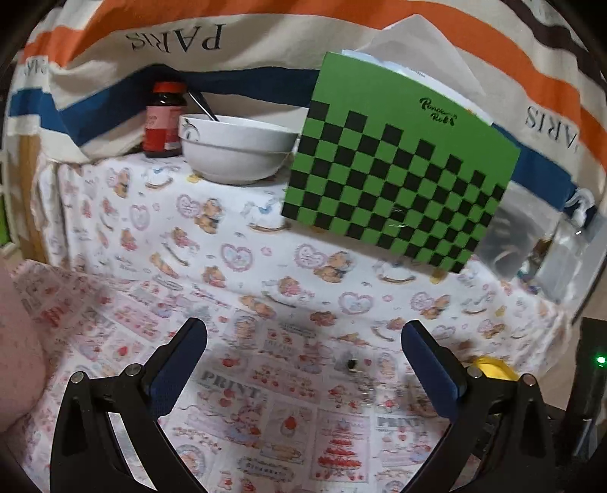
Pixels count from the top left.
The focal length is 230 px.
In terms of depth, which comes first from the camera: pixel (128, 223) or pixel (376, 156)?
pixel (376, 156)

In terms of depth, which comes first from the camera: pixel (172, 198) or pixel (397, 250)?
pixel (397, 250)

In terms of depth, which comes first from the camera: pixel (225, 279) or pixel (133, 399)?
pixel (133, 399)

